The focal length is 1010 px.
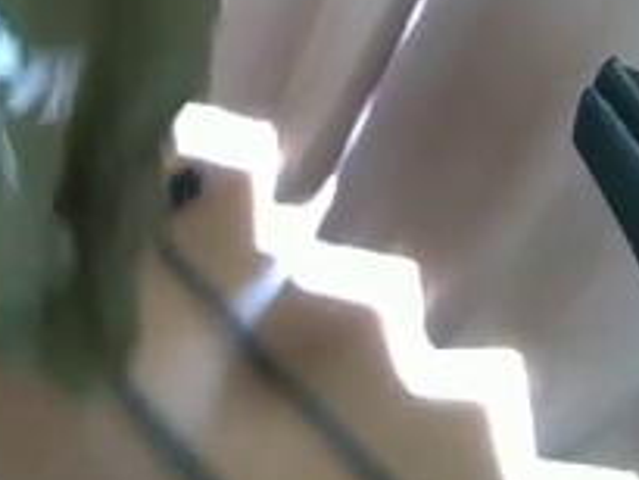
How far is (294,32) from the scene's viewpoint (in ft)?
3.700

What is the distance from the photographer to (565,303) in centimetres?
115.5

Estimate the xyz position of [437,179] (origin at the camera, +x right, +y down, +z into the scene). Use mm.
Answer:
(125, -69, 1148)

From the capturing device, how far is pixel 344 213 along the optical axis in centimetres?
129.5

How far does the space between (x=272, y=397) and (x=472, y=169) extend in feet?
1.080

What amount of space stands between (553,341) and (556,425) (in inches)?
3.69

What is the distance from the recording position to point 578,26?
0.894 m

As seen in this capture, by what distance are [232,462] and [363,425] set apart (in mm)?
154

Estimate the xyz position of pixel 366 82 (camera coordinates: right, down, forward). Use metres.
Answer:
(0.048, -0.172, 1.112)

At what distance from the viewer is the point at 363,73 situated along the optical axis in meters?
1.106

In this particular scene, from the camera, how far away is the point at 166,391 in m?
1.128

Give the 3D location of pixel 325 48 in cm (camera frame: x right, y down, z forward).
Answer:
(0.5, -21.1, 111.2)

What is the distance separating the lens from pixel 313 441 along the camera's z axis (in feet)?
3.736

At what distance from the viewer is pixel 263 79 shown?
1.225m

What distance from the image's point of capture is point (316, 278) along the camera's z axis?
4.048ft
